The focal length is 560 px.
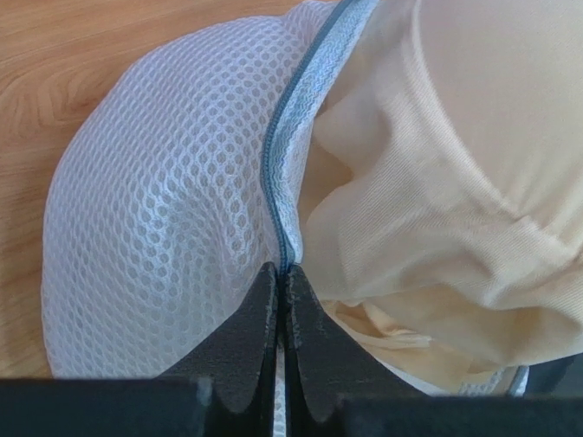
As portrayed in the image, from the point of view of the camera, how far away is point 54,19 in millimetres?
233

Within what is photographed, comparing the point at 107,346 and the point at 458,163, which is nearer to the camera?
the point at 458,163

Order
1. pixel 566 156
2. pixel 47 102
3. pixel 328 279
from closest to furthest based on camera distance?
1. pixel 566 156
2. pixel 328 279
3. pixel 47 102

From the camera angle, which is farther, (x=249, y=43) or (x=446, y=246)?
(x=249, y=43)

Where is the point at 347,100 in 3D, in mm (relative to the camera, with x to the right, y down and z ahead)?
(14, -30, 144)

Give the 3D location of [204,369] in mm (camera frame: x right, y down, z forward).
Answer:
(-13, 22, 82)

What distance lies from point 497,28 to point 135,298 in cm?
11.3

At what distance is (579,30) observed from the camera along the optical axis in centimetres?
12.3

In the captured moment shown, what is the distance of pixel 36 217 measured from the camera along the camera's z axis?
211mm

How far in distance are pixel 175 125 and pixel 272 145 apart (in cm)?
3.3

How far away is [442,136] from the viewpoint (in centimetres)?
12.6

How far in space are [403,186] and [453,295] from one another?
0.120ft

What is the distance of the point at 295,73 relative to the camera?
148mm

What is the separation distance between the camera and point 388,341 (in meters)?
0.17

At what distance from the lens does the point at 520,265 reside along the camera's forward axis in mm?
124

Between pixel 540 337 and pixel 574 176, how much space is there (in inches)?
1.68

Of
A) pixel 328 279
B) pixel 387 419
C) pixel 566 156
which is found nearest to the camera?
pixel 387 419

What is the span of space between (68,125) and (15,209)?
4.1 centimetres

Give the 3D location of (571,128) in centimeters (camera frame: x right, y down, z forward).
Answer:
(6.0, -1.9, 11.9)

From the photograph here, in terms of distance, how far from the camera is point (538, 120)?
122 millimetres

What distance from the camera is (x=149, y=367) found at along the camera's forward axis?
15.5 centimetres

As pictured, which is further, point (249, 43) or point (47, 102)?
point (47, 102)

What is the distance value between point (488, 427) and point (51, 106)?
0.23 metres
